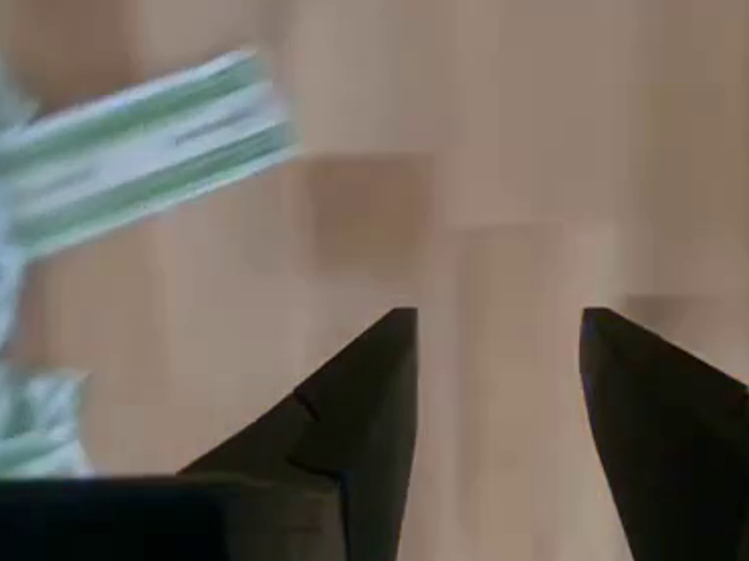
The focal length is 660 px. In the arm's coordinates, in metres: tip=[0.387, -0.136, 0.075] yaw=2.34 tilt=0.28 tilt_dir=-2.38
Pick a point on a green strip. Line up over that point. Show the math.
Green strip: at (134, 150)
Spot straight below the gripper: (483, 261)
Offset right in the image ≈ -0.099 m
Offset up in the image ≈ 0.033 m
Image right, in the arm's axes = (cos(yaw), sin(yaw)) = (cos(2.34), sin(2.34)) = (-0.696, 0.718)
Image up, in the arm's axes = (-sin(yaw), cos(yaw)) = (-0.718, -0.696)
Move = offset right × image right + offset up × image up = -0.099 × (-0.696, 0.718) + 0.033 × (-0.718, -0.696) = (0.045, -0.094) m
New position = tip + move = (0.387, -0.136) + (0.045, -0.094) = (0.432, -0.230) m
Length of the move = √(0.045² + (-0.094)²) = 0.104 m
Lined up before moving (within 0.02 m)? 0.104 ≥ 0.02, so no
